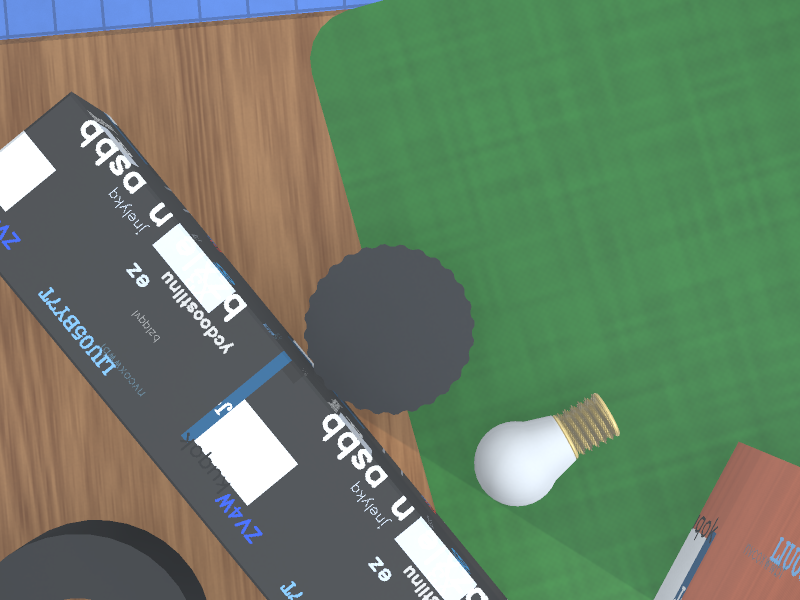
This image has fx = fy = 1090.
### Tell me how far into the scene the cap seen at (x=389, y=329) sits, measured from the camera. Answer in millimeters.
I'd estimate 296 millimetres.

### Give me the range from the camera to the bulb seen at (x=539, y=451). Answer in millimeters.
It's about 294 millimetres away.

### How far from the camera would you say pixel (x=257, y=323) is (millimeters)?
Looks like 277 millimetres.

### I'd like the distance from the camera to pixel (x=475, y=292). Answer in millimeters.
That's 315 millimetres.

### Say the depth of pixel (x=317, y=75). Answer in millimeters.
That's 315 millimetres.

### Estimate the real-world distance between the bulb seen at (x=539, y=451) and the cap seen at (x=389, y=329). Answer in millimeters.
The distance is about 52 millimetres.

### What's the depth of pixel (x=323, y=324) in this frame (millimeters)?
296 millimetres from the camera.

